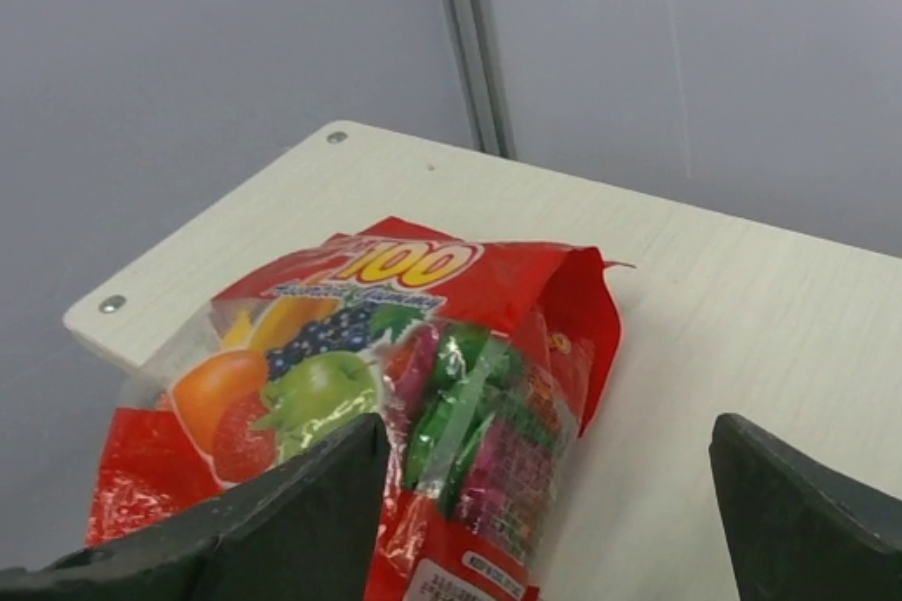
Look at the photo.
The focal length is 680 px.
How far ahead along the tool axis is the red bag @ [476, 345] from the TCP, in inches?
Approx. 1.5 inches

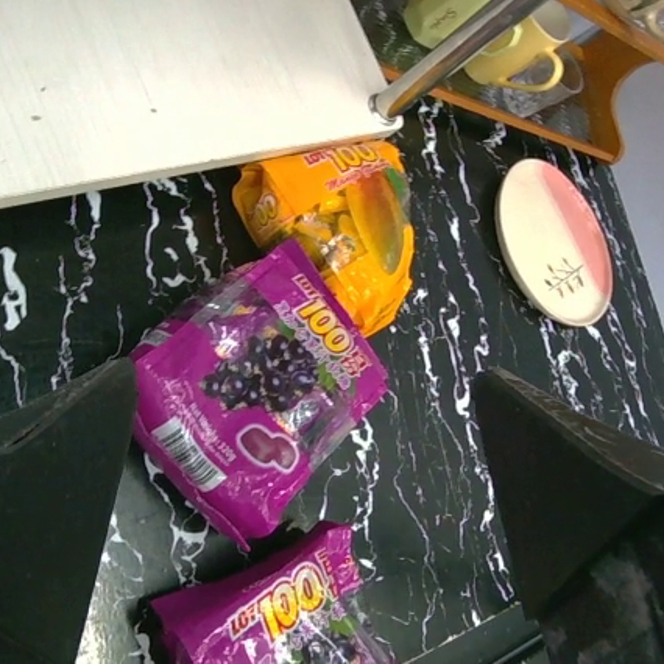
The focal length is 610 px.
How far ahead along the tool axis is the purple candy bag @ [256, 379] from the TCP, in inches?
Approx. 4.8 inches

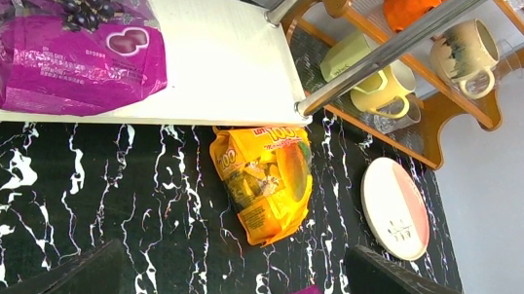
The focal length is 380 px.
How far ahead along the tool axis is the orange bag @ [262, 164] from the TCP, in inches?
Approx. 10.3 inches

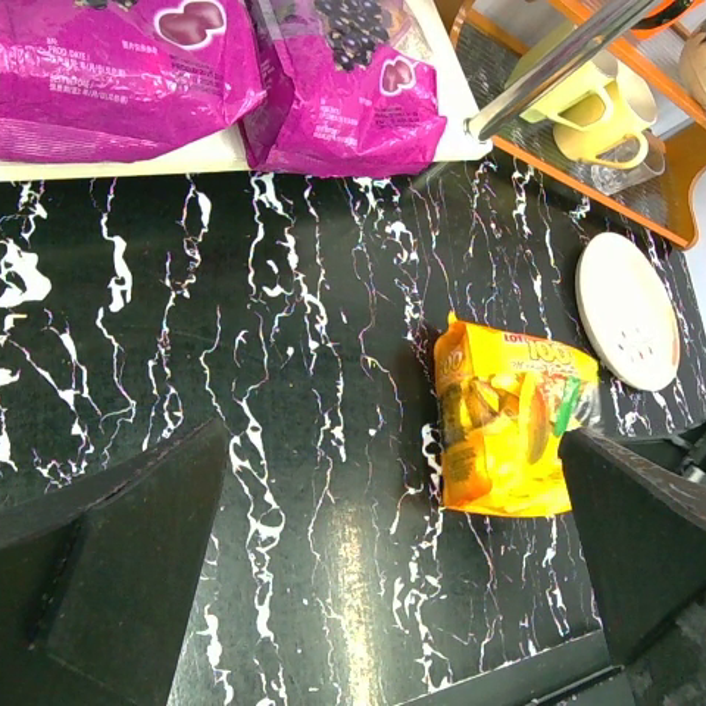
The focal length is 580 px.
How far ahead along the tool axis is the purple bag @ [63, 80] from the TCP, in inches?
Approx. 6.6 inches

